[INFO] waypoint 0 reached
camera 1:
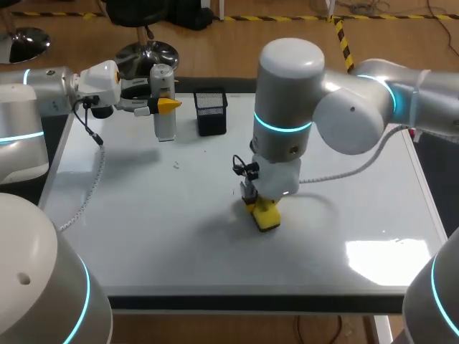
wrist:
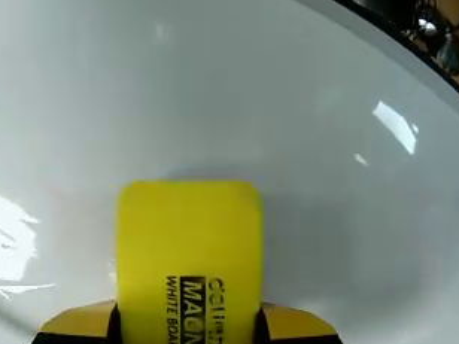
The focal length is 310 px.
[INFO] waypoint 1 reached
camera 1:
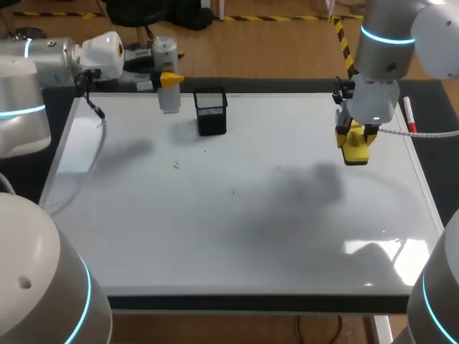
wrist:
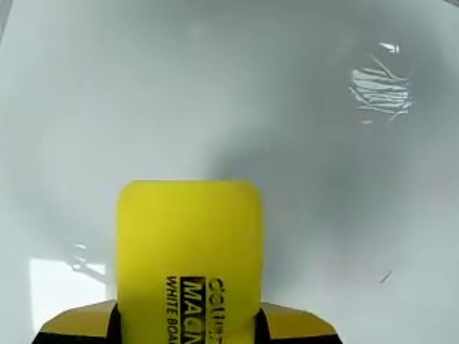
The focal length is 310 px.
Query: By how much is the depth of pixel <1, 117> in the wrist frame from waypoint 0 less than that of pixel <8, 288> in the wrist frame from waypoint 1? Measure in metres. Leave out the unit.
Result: 0.058
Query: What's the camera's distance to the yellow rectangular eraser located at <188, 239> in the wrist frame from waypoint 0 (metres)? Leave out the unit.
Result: 0.094
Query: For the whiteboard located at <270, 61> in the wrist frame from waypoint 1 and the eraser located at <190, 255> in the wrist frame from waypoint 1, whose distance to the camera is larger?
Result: whiteboard
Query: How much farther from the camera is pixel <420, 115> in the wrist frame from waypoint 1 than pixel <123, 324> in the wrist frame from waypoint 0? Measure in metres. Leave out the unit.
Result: 0.165
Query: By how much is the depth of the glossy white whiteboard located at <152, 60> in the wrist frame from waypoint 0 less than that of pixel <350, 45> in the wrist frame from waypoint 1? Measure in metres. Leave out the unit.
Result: 0.108
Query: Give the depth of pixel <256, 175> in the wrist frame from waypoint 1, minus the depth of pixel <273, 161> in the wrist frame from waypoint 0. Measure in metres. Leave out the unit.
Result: 0.072
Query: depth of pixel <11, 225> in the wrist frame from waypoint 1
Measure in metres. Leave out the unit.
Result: 0.188
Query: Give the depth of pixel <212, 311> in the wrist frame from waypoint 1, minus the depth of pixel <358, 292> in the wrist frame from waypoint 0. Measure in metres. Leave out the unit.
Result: -0.063
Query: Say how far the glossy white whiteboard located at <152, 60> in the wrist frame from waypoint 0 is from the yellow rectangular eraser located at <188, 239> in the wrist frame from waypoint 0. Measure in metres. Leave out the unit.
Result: 0.090
